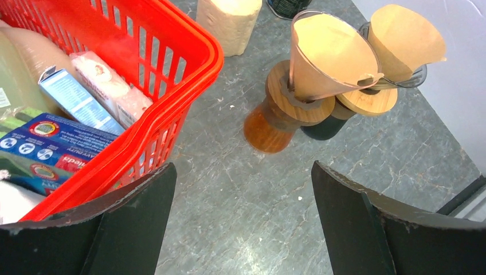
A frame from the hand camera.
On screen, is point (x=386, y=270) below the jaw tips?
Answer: Yes.
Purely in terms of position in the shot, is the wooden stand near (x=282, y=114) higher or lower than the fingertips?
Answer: Higher.
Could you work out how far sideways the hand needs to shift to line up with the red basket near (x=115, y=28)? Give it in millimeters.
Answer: Left by 128 millimeters.
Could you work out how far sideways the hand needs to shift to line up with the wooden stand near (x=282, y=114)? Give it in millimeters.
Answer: Right by 48 millimeters.
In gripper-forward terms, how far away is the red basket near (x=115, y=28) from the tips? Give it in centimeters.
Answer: 15.8 centimeters.
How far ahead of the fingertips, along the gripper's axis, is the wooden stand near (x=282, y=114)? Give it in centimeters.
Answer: 14.2 centimeters.
